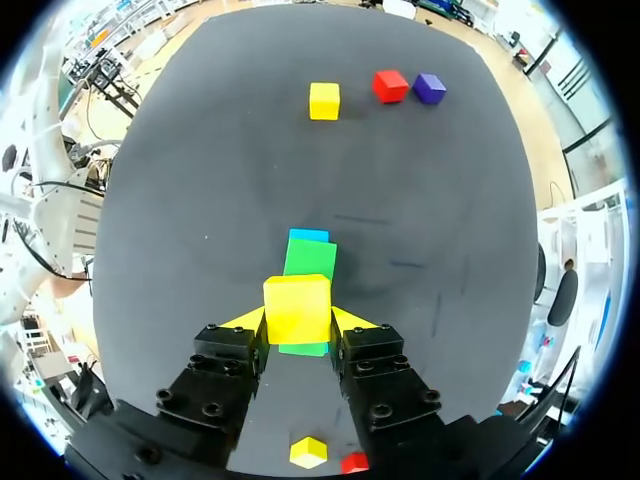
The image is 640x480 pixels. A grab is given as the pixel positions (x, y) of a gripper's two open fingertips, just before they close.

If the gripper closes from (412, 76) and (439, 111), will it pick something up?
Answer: Yes

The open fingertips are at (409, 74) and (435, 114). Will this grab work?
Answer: Yes

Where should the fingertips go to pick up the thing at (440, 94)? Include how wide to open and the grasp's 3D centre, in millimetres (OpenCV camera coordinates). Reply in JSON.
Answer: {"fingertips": [[415, 74], [439, 113]], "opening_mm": 76, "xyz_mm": [161, -186, 200]}

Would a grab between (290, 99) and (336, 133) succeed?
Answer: No

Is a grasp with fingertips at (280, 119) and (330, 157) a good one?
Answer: No

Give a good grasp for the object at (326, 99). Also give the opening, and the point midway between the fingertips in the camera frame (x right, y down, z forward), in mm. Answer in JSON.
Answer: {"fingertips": [[300, 104], [348, 108]], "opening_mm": 51, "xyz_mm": [21, -137, 200]}

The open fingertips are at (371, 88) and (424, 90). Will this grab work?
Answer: No

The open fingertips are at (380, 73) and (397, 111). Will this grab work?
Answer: Yes

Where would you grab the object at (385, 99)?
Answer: [[366, 98], [409, 87]]

